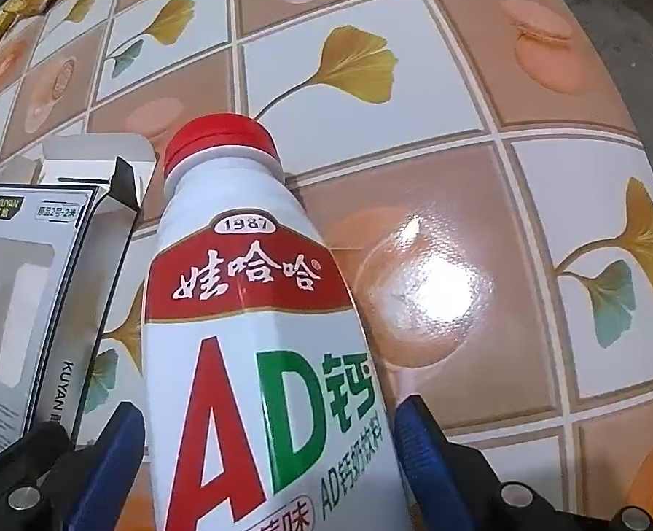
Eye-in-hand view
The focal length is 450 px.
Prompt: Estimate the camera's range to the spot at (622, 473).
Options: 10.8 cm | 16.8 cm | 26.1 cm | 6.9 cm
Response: 10.8 cm

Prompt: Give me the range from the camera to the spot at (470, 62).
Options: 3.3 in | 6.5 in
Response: 6.5 in

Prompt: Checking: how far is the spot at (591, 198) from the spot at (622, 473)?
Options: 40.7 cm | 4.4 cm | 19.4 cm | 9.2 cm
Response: 9.2 cm

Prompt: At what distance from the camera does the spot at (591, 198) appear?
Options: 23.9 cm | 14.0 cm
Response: 14.0 cm

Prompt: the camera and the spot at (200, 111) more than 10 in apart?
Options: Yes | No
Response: No

